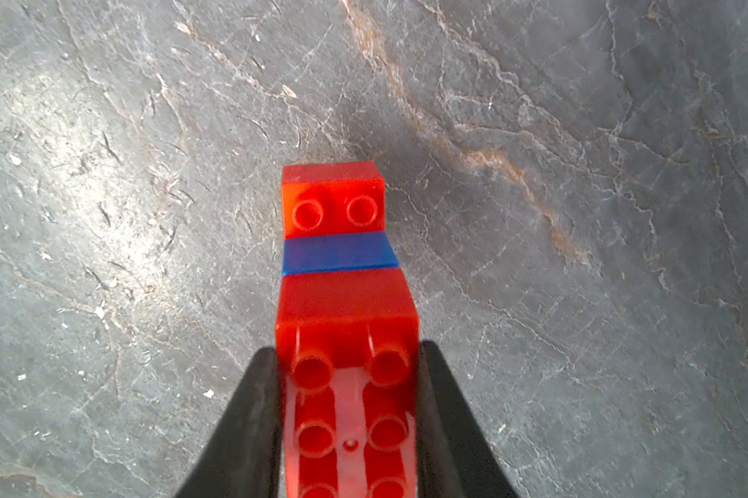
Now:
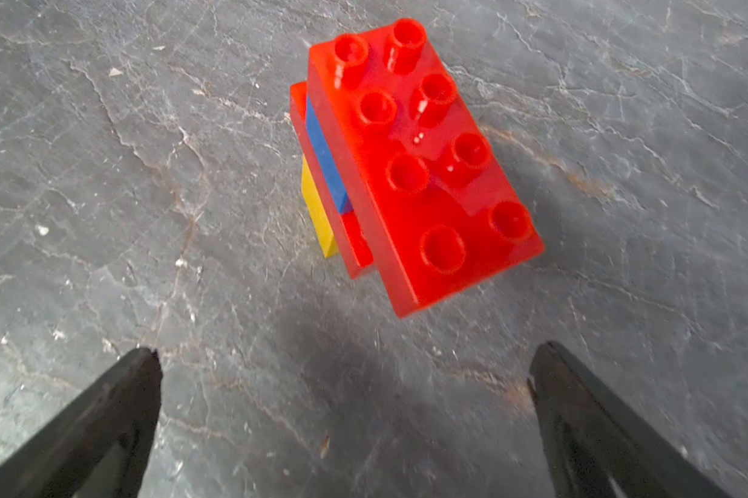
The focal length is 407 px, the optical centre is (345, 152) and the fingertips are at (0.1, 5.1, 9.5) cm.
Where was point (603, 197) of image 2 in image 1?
[571, 258]
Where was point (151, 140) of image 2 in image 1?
[124, 83]
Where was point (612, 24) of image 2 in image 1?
[740, 60]
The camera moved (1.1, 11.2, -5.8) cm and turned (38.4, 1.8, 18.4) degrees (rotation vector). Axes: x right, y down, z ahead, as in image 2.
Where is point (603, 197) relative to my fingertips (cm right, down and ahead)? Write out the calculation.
Same point in image 1: (571, 258)
Lens distortion: small
Corrected for the turn = (571, 258) rotated by (-38.4, -1.8, -18.4) degrees = (740, 530)
Disparity in y = 530 - 197 = 333 px
Pixels from centre = 530 - 152 = 378 px
Depth = (focal length * move down - pixels from centre * move ahead) / disparity = (407 * 11.2 - 378 * (-5.8)) / 333 = (4558.4 - (-2192.4)) / 333 = 6750.8 / 333 = 20.3 cm
Right of the camera = (x - centre x) * depth / focal length = (603 - 345) * 20.3 / 407 = 12.9 cm
Down from the camera = (y - centre y) * depth / focal length = (197 - 152) * 20.3 / 407 = 2.2 cm
From the fingertips = (right, down, depth) - fingertips = (12.9, 2.2, 20.3) - (0.1, 5.1, 9.5) = (12.8, -2.9, 10.8) cm
If I closed now, would that point be between the fingertips? no
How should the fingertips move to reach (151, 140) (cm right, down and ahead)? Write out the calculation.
Same point in image 1: (124, 83)
Lens distortion: small
Corrected for the turn = (124, 83) rotated by (-38.4, -1.8, -18.4) degrees = (99, 473)
Disparity in y = 473 - 140 = 333 px
Pixels from centre = 473 - 152 = 321 px
Depth = (focal length * move down - pixels from centre * move ahead) / disparity = (407 * 11.2 - 321 * (-5.8)) / 333 = (4558.4 - (-1861.8)) / 333 = 6420.2 / 333 = 19.3 cm
Right of the camera = (x - centre x) * depth / focal length = (151 - 345) * 19.3 / 407 = -9.2 cm
Down from the camera = (y - centre y) * depth / focal length = (140 - 152) * 19.3 / 407 = -0.6 cm
From the fingertips = (right, down, depth) - fingertips = (-9.2, -0.6, 19.3) - (0.1, 5.1, 9.5) = (-9.3, -5.7, 9.8) cm
If I closed now, would that point be between the fingertips? no
